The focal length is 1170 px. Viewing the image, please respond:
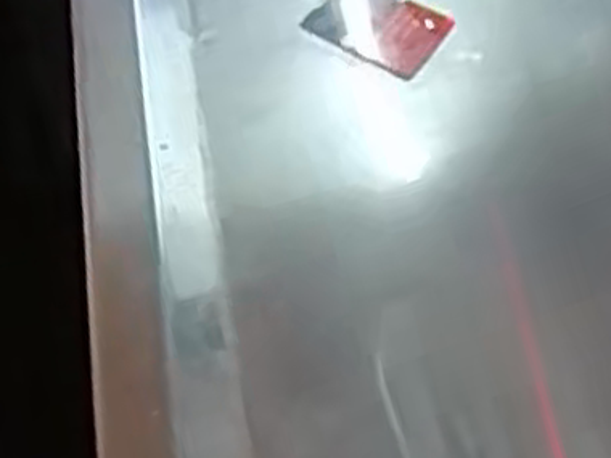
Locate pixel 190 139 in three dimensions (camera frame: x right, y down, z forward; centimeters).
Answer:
(-4.2, -3.3, 44.2)

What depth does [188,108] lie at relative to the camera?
45.4 centimetres

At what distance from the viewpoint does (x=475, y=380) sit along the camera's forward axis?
14.98 inches

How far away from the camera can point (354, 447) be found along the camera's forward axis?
364 millimetres

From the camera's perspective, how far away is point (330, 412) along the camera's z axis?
1.218 feet

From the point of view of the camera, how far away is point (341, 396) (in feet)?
1.226

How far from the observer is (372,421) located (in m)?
0.369

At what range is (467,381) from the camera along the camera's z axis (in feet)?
1.244

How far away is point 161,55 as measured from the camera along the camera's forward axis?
45.0cm

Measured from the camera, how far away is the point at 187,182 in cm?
42.9

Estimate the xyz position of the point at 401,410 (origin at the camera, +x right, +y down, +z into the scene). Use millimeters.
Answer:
(31, 58, 373)
